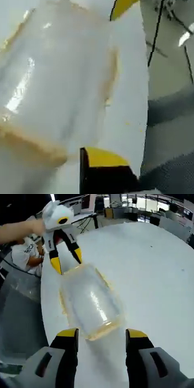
real distance point x=118, y=81 to point x=76, y=35 - 14.7 cm
measured depth of point x=169, y=113 - 35.2 cm
d(point x=169, y=113, point x=9, y=170) - 28.7 cm
point x=9, y=170 distance from lens - 17.4 cm
farther from lens, point x=118, y=81 or point x=76, y=35 - point x=118, y=81
distance between point x=23, y=73 and point x=121, y=8 - 13.8 cm
depth to point x=121, y=8 - 20.8 cm
